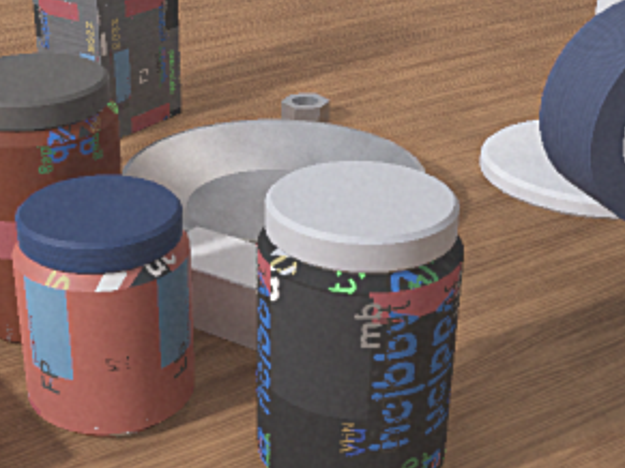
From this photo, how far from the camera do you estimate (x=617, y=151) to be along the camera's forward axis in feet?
1.79

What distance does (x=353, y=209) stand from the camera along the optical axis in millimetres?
405

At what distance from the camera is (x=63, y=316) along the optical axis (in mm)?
440

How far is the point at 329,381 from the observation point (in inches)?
16.08

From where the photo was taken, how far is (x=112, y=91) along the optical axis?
2.531 feet

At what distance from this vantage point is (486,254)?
64.1 cm

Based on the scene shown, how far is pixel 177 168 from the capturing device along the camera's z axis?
713mm

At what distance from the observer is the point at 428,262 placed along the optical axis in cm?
39.9

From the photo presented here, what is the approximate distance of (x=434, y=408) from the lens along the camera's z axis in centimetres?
43.0
